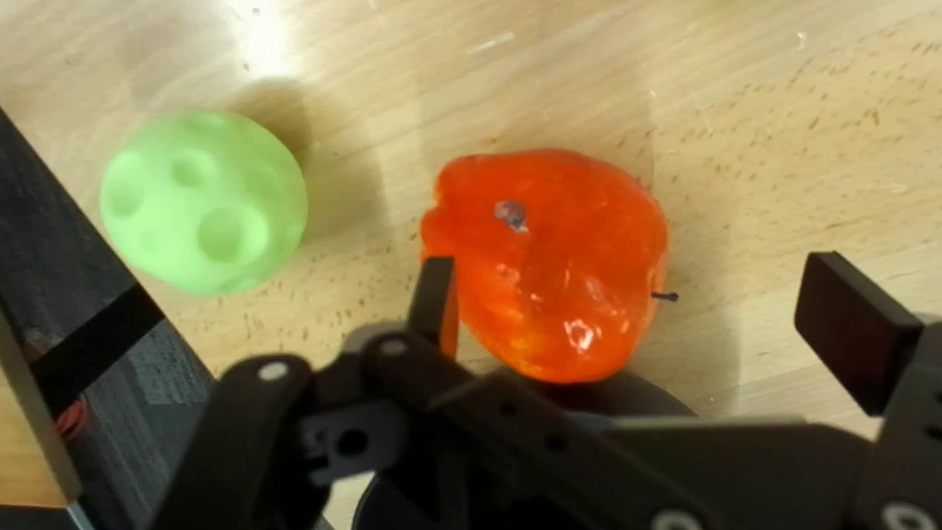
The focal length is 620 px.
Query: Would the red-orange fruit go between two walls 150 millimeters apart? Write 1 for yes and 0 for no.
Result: 1
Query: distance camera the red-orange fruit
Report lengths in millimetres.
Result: about 181 millimeters
